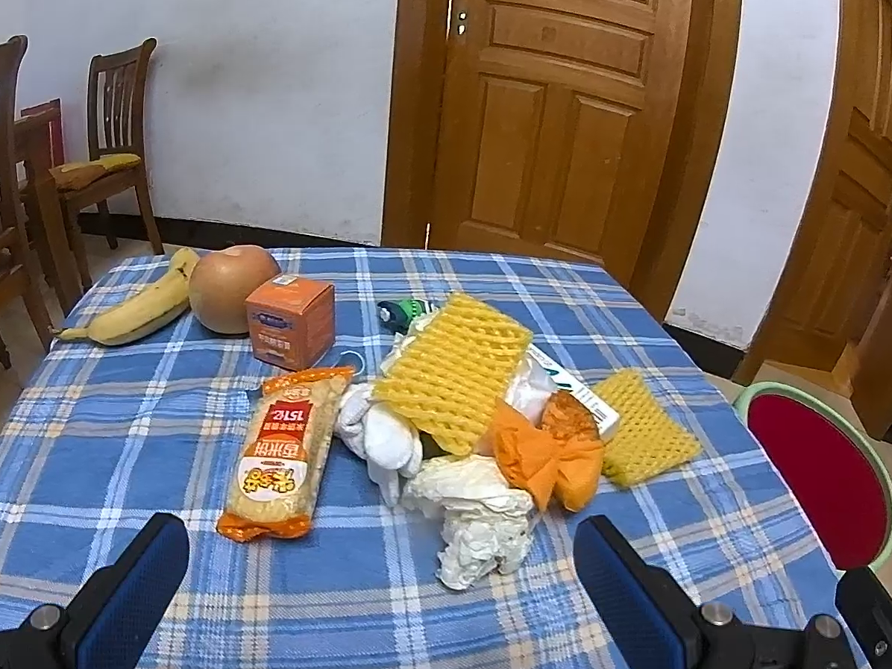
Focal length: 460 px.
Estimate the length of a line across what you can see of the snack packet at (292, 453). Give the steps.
Real size: about 4.1 cm
Opposite edges: (245, 440), (324, 462)
Apparent size = sqrt((324 - 245)^2 + (462 - 440)^2) = 82 px
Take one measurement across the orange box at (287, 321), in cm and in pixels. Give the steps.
Real size: about 5.8 cm
Opposite edges: (248, 321), (334, 321)
Apparent size = 334 - 248 = 86 px
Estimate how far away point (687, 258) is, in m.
1.12
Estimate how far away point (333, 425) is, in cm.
23.7
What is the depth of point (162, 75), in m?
1.30
